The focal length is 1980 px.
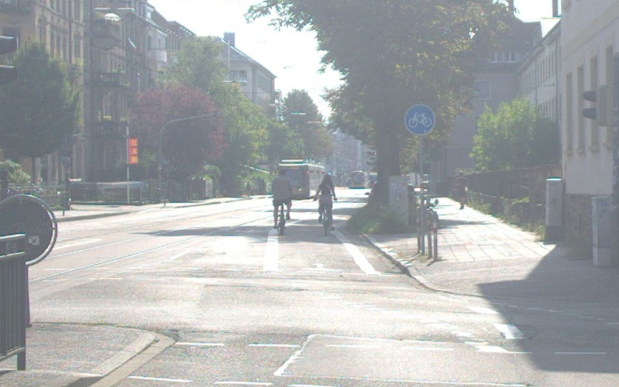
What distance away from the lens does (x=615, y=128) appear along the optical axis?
3546 centimetres

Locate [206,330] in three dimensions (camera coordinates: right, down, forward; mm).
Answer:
(-1018, 1339, 19654)

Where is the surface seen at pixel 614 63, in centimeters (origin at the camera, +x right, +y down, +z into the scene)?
(547, -231, 3544)

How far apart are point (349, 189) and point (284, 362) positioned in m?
36.3

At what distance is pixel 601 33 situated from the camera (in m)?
36.8

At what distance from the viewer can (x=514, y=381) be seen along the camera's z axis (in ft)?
52.0

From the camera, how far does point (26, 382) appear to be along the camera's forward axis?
13987 mm

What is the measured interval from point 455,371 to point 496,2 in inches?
2016

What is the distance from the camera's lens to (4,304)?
44.5ft

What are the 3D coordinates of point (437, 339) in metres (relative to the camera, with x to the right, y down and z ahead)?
(1.26, 1.43, 19.50)

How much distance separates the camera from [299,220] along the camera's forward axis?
53458 mm

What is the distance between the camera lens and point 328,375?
1596 centimetres

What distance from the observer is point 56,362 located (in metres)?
16.3

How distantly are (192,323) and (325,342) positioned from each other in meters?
2.12

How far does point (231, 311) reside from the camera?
75.0 ft
